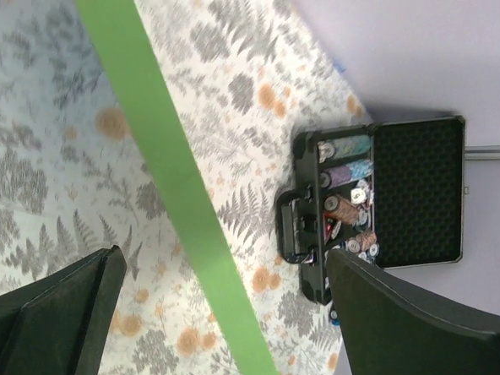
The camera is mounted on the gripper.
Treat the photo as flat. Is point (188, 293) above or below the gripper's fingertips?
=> below
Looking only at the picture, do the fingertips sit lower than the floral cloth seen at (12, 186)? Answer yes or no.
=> yes
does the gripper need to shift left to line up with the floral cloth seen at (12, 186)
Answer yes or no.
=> yes
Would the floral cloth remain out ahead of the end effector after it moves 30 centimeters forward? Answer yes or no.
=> no
